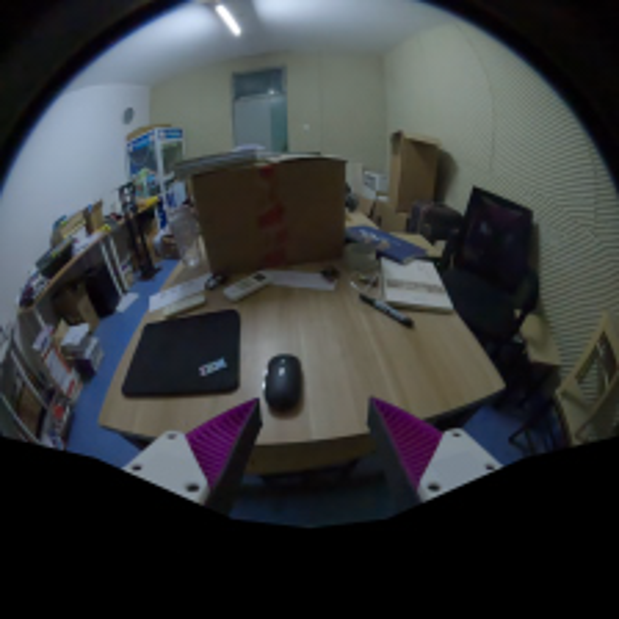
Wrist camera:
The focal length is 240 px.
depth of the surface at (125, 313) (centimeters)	174.7
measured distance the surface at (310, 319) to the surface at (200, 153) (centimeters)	398.9
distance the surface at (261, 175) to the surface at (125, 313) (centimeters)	202.6
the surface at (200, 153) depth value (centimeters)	301.2
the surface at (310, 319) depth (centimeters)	51.3
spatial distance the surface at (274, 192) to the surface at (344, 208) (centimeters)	20.5
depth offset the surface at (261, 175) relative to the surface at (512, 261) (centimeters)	-44.2
